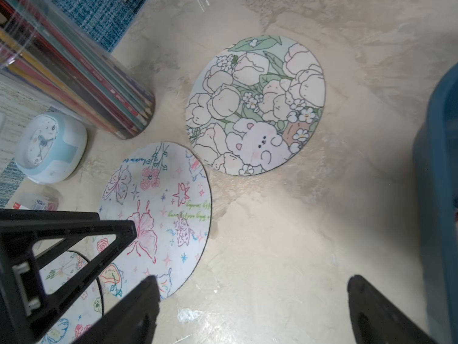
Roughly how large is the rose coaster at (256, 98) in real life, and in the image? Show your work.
True size: about 18.1 cm
Edges: (212, 166), (299, 43)
Size in the image = sqrt((299 - 212)^2 + (166 - 43)^2) = 151 px
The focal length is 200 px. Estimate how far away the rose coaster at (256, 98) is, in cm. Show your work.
Distance = focal length * true size / size in the image = 200 * 18.1 / 151 = 24.0 cm
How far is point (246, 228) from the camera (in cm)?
22.1
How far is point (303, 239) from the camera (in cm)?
20.3
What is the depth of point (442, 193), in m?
0.120
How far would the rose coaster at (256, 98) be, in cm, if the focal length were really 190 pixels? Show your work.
Distance = focal length * true size / size in the image = 190 * 18.1 / 151 = 22.8 cm
